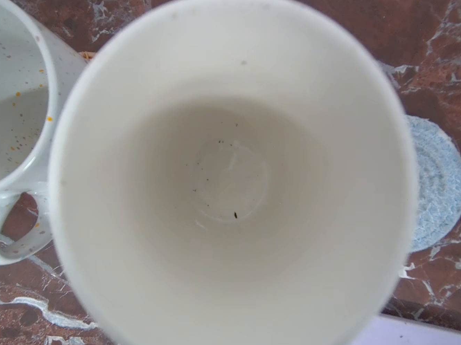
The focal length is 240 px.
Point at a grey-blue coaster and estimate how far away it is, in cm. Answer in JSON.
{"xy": [443, 173], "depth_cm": 18.8}
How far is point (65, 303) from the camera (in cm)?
21.1
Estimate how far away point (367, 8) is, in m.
0.20
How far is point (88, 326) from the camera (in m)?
0.21
